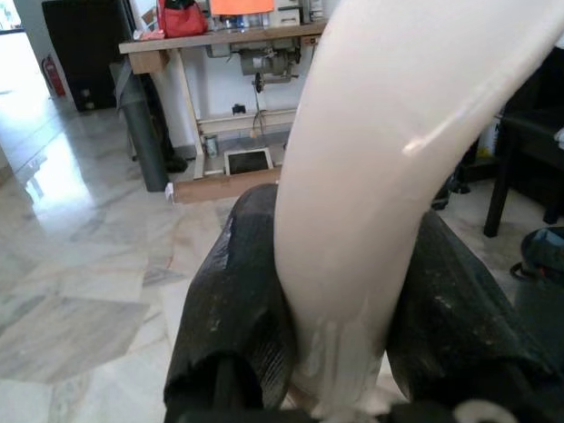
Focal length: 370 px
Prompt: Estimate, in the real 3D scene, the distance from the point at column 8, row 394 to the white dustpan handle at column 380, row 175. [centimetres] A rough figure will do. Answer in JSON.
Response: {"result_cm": 125}

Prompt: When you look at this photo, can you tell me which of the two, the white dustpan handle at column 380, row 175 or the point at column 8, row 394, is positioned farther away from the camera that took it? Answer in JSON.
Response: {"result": "point at column 8, row 394"}

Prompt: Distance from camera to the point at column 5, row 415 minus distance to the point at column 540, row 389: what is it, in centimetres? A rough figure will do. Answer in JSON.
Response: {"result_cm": 85}

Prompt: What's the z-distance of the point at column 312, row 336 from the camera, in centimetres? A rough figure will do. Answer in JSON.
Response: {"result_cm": 7}

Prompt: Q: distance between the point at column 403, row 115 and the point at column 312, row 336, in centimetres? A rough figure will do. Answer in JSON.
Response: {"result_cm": 4}

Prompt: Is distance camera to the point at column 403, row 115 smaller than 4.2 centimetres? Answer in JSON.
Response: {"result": false}

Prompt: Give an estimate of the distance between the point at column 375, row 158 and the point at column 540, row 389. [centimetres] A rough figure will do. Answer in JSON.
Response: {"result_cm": 5}

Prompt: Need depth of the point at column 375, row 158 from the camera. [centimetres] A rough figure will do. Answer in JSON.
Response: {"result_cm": 7}

